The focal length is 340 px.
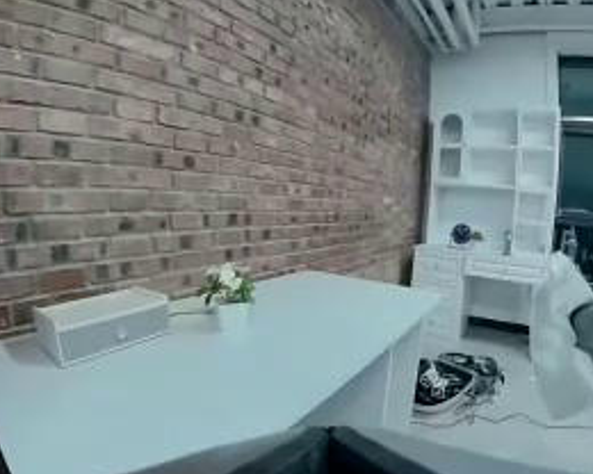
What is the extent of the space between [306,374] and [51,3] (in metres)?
0.961

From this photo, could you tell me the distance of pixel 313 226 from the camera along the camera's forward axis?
1.553m

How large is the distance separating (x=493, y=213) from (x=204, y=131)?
237.8 cm

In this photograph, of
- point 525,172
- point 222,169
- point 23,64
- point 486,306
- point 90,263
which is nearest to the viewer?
point 23,64

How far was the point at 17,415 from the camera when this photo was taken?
37.6 centimetres

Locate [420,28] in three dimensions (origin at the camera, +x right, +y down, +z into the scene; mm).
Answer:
(996, -1740, 2498)

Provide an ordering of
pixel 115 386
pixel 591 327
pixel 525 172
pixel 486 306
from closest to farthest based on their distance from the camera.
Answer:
pixel 591 327, pixel 115 386, pixel 525 172, pixel 486 306

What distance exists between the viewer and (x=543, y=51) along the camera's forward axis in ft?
7.701

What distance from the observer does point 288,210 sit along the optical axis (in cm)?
139.4

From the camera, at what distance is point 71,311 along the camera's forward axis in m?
0.601

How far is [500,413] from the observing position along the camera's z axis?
148.1cm

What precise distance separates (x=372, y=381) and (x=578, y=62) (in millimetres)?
3467

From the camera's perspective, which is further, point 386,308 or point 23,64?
point 386,308

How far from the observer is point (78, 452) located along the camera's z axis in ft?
1.105

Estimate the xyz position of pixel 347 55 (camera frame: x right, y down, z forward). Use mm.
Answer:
(255, -945, 1662)

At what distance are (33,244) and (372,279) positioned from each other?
1.882m

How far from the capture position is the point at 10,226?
61.3cm

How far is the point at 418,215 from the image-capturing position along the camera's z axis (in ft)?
9.558

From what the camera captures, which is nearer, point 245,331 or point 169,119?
point 245,331

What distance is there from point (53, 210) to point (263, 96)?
800 millimetres

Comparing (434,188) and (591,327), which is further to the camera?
(434,188)

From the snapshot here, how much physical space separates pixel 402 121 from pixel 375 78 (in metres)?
0.536

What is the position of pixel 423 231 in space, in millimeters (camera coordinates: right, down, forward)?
(1126, -57, 2930)
